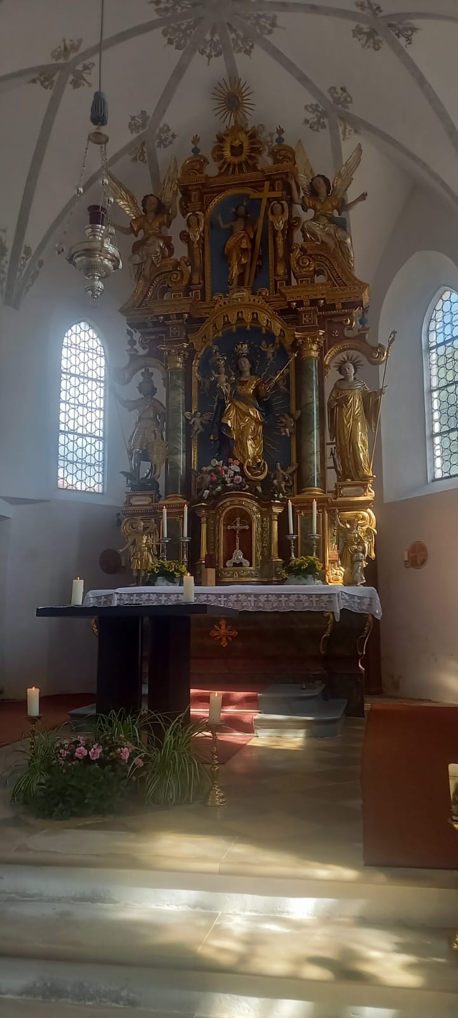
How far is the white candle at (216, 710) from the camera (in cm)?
464.1
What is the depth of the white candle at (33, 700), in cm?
473.0
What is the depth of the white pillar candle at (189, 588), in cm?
568.8
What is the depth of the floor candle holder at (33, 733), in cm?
501.2
